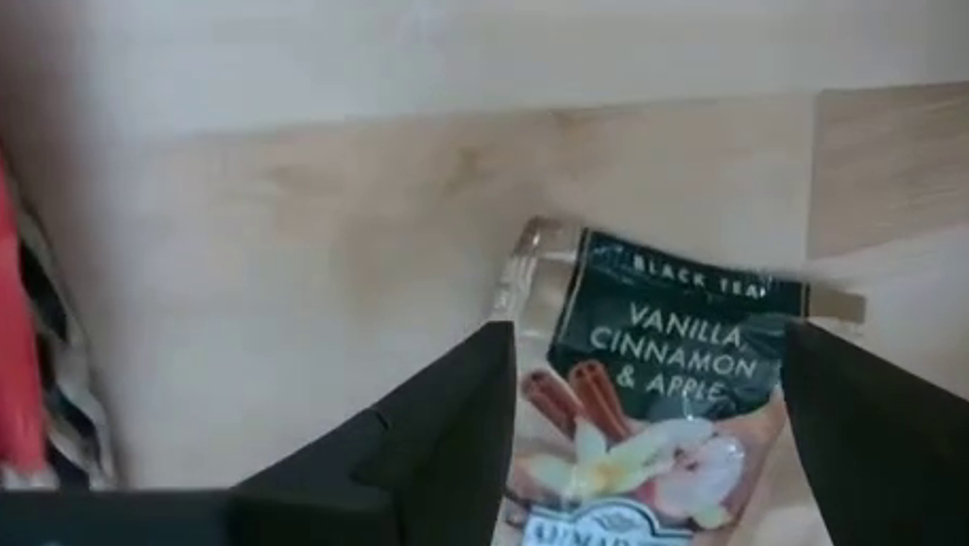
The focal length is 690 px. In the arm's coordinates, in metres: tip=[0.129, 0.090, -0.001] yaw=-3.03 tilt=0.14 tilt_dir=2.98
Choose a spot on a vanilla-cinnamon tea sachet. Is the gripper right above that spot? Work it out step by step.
Vanilla-cinnamon tea sachet: pixel (636, 402)
Spot straight below the gripper: (644, 324)
Offset right in the picture ≈ -0.002 m
Offset up in the picture ≈ -0.015 m
Picture right, in the arm's axes = (cos(yaw), sin(yaw)) = (cos(-3.03), sin(-3.03)) = (-0.994, -0.111)
Picture up, in the arm's axes = (-sin(yaw), cos(yaw)) = (0.111, -0.994)
Move = offset right × picture right + offset up × picture up = -0.002 × (-0.994, -0.111) + (-0.015) × (0.111, -0.994) = (0.000, 0.015) m
Target = tip + move = (0.129, 0.090) + (0.000, 0.015) = (0.129, 0.105) m
Length of the move = √(0.000² + 0.015²) = 0.015 m
Lined up (within 0.02 m)? 0.015 < 0.02, so yes
